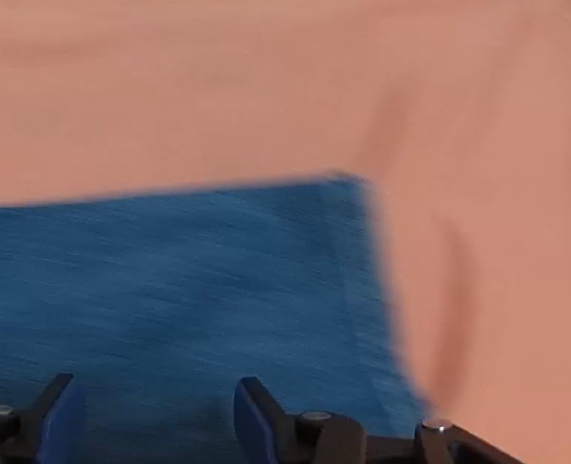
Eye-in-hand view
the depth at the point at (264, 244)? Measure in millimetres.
234
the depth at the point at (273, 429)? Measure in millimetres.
98
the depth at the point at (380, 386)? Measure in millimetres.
216
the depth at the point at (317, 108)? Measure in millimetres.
301
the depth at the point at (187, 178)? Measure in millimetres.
244
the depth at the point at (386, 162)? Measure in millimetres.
294
